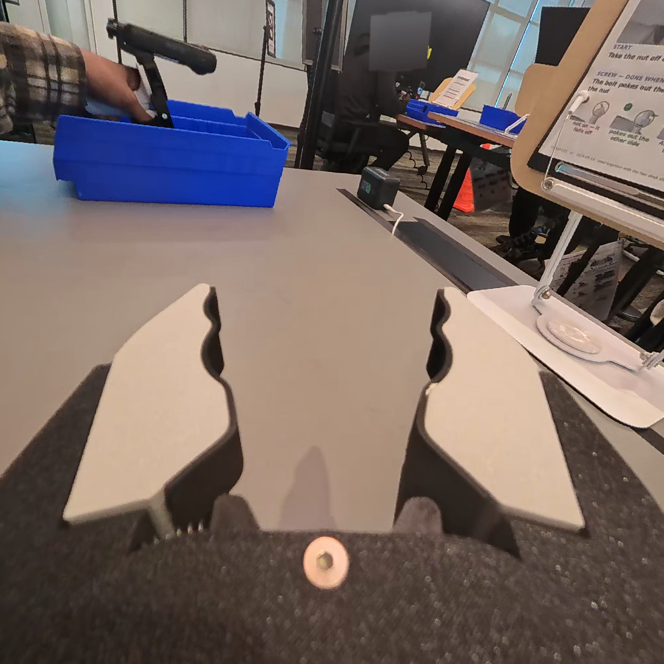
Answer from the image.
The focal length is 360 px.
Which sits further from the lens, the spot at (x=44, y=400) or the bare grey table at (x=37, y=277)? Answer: the bare grey table at (x=37, y=277)
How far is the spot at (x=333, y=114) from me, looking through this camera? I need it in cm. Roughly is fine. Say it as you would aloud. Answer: two hundred twenty-five centimetres
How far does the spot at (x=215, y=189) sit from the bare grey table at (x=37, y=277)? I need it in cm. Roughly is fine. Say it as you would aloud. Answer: twenty-seven centimetres
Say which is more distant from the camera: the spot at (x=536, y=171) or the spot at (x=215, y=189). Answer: the spot at (x=215, y=189)
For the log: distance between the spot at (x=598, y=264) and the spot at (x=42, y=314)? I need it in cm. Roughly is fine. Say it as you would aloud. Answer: one hundred seventy-seven centimetres
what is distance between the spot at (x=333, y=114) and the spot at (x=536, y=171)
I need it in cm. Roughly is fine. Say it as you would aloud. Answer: two hundred twenty-three centimetres
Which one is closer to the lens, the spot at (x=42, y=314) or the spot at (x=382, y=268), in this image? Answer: the spot at (x=42, y=314)
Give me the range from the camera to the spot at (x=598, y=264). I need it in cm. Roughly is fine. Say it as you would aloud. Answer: one hundred forty-five centimetres
